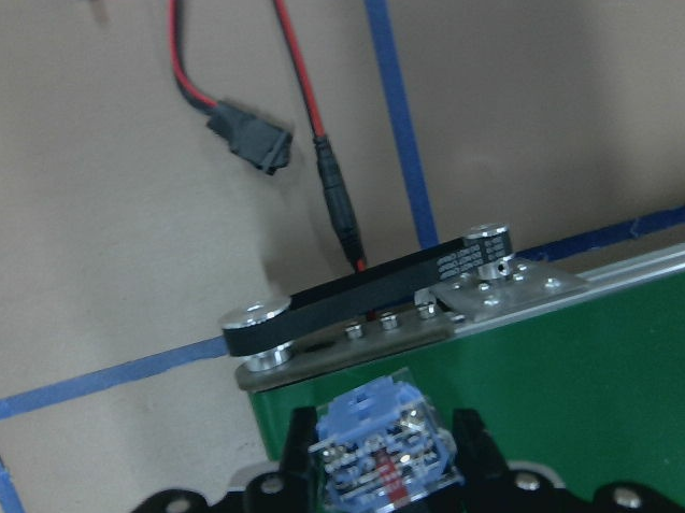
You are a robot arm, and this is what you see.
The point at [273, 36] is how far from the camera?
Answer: 22.8 cm
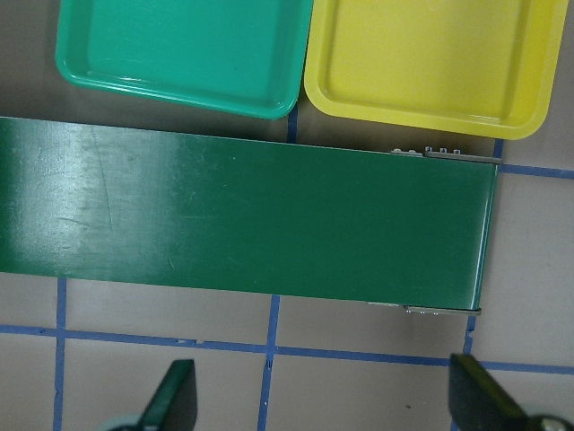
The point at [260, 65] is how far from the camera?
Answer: 45.4 cm
